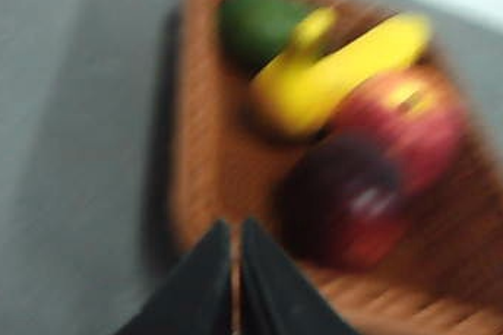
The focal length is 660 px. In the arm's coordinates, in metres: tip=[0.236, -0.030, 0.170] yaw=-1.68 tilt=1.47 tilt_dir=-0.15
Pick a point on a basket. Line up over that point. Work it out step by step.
Basket: pixel (489, 290)
Spot straight below the gripper: below the image
Gap right in the image: about 0.175 m
Gap up in the image: about 0.153 m
Image right, in the arm's axes = (cos(yaw), sin(yaw)) = (cos(-1.68), sin(-1.68)) = (-0.109, -0.994)
Image up, in the arm's axes = (-sin(yaw), cos(yaw)) = (0.994, -0.109)
Move = gap right * image right + gap up * image up = 0.175 * (-0.109, -0.994) + 0.153 * (0.994, -0.109) = (0.133, -0.191) m
Target = tip + move = (0.236, -0.030) + (0.133, -0.191) = (0.369, -0.221) m
Distance to move = sqrt(0.133^2 + (-0.191)^2) = 0.233 m
Lined up before moving (within 0.02 m)? 0.233 >= 0.02, so no
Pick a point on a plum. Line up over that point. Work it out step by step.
Plum: pixel (350, 199)
Spot straight below the gripper: below the image
Gap right in the image: about 0.083 m
Gap up in the image: about 0.144 m
Image right, in the arm's axes = (cos(yaw), sin(yaw)) = (cos(-1.68), sin(-1.68)) = (-0.109, -0.994)
Image up, in the arm's axes = (-sin(yaw), cos(yaw)) = (0.994, -0.109)
Move = gap right * image right + gap up * image up = 0.083 * (-0.109, -0.994) + 0.144 * (0.994, -0.109) = (0.134, -0.098) m
Target = tip + move = (0.236, -0.030) + (0.134, -0.098) = (0.370, -0.128) m
Distance to move = sqrt(0.134^2 + (-0.098)^2) = 0.166 m
Lined up before moving (within 0.02 m)? 0.166 >= 0.02, so no
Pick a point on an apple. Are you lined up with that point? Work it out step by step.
Apple: pixel (408, 125)
Spot straight below the gripper: below the image
Gap right in the image: about 0.122 m
Gap up in the image: about 0.210 m
Image right, in the arm's axes = (cos(yaw), sin(yaw)) = (cos(-1.68), sin(-1.68)) = (-0.109, -0.994)
Image up, in the arm's axes = (-sin(yaw), cos(yaw)) = (0.994, -0.109)
Move = gap right * image right + gap up * image up = 0.122 * (-0.109, -0.994) + 0.210 * (0.994, -0.109) = (0.195, -0.144) m
Target = tip + move = (0.236, -0.030) + (0.195, -0.144) = (0.431, -0.174) m
Distance to move = sqrt(0.195^2 + (-0.144)^2) = 0.242 m
Lined up (within 0.02 m)? 0.242 >= 0.02, so no
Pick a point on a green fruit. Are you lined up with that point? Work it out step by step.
Green fruit: pixel (262, 25)
Spot straight below the gripper: below the image
Gap right in the image: about 0.046 m
Gap up in the image: about 0.306 m
Image right, in the arm's axes = (cos(yaw), sin(yaw)) = (cos(-1.68), sin(-1.68)) = (-0.109, -0.994)
Image up, in the arm's axes = (-sin(yaw), cos(yaw)) = (0.994, -0.109)
Move = gap right * image right + gap up * image up = 0.046 * (-0.109, -0.994) + 0.306 * (0.994, -0.109) = (0.299, -0.079) m
Target = tip + move = (0.236, -0.030) + (0.299, -0.079) = (0.535, -0.109) m
Distance to move = sqrt(0.299^2 + (-0.079)^2) = 0.309 m
Lined up (within 0.02 m)? 0.309 >= 0.02, so no
